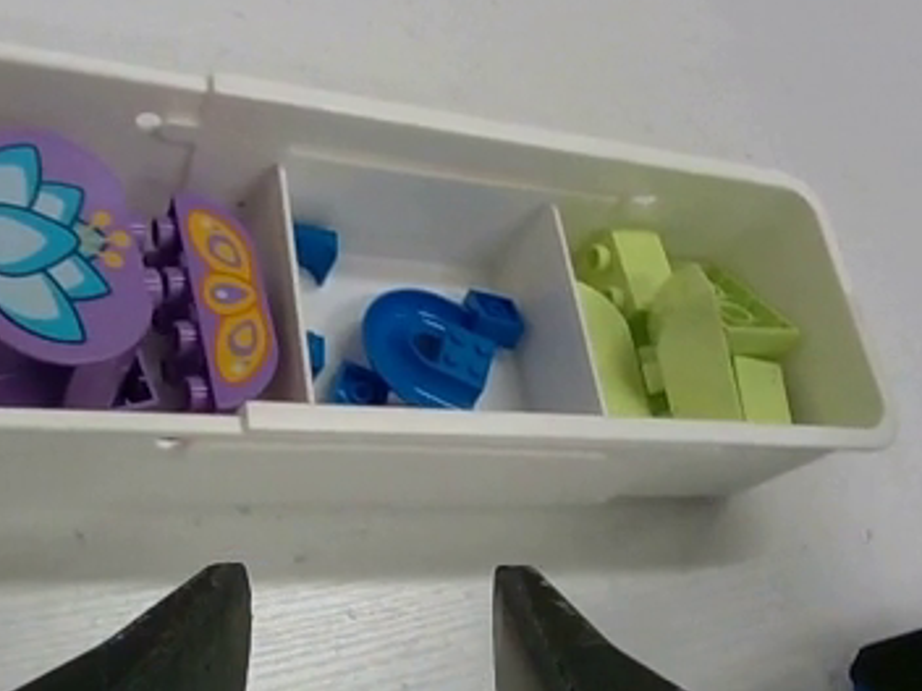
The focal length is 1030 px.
Compared with the fingertips, the white tray at 370,430 sits off to the side by 0.6 centimetres left.
The gripper's remaining advance to be level with the white tray at 370,430 is 7.0 centimetres.
